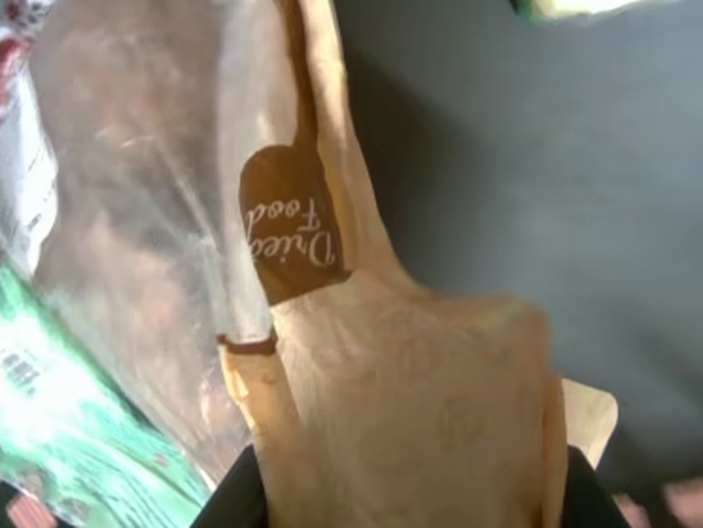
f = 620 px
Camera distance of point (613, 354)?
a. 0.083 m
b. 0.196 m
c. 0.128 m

b. 0.196 m

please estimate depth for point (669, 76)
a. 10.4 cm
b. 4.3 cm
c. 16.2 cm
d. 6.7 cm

c. 16.2 cm

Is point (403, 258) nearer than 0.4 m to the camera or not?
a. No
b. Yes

b. Yes

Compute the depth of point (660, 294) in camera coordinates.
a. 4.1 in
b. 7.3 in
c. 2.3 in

b. 7.3 in

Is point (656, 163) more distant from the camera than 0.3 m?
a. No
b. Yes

a. No

